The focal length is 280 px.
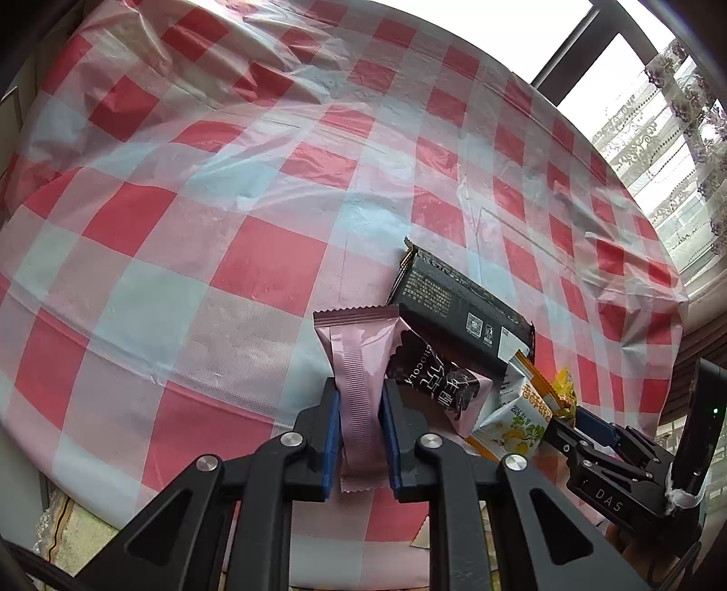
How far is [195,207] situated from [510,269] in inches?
10.69

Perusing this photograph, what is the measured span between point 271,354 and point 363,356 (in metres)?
0.050

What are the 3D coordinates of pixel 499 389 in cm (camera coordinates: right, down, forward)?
(9.7, 5.1, 17.1)

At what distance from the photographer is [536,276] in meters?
0.261

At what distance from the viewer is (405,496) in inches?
2.50

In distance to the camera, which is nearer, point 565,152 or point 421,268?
point 421,268

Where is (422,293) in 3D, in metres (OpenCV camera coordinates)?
(0.038, -0.013, 0.166)

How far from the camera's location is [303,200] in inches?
7.25

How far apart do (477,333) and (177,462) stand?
0.184 m

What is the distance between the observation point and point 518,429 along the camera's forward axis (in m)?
0.140

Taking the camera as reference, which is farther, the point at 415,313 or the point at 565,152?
the point at 565,152

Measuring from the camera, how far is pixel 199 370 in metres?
0.117

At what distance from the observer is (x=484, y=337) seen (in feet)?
0.558

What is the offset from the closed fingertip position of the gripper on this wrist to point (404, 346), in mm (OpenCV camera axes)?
(22, -20, 1)

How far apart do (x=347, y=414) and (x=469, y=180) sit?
11.90 inches

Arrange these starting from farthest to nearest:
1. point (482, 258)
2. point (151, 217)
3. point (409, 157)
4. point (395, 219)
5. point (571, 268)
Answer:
point (571, 268)
point (409, 157)
point (482, 258)
point (395, 219)
point (151, 217)

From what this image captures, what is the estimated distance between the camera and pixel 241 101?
0.216 metres

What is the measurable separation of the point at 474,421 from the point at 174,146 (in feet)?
0.990

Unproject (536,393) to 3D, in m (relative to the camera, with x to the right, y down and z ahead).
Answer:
(0.115, 0.051, 0.150)

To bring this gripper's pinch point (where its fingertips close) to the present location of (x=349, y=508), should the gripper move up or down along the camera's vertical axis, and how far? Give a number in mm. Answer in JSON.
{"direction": "down", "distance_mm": 60}

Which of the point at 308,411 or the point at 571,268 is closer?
the point at 308,411

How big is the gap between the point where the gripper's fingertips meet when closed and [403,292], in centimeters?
6.3

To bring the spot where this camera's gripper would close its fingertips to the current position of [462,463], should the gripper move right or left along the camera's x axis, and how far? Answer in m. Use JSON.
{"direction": "right", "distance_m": 0.029}

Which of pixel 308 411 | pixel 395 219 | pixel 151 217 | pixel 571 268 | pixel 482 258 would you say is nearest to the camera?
pixel 308 411

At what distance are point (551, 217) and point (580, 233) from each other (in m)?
0.073

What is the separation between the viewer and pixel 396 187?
0.230m

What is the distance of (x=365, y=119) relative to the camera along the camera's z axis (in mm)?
271
